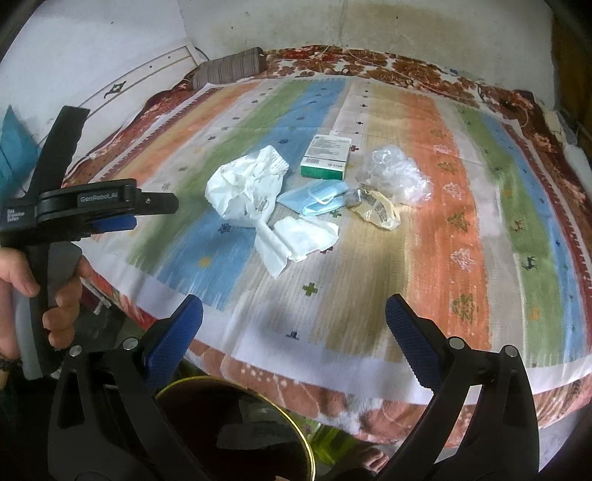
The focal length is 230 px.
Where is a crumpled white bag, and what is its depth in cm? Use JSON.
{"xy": [244, 185], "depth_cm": 29.4}
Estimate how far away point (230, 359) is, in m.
0.21
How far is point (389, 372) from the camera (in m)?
0.18
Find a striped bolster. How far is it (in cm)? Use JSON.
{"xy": [229, 69], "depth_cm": 85.6}
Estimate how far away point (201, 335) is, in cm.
22.7
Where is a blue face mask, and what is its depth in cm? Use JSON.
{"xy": [315, 198], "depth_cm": 29.2}
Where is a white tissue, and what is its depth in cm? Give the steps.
Pixel: (296, 237)
Endpoints: (260, 255), (320, 220)
Size in the image = sqrt((320 - 260)**2 + (255 - 220)**2) = 69 px
True size ~ 8.4 cm
Depth = focal length * true size / size in the image = 230 * 8.4 / 69 = 28.0 cm
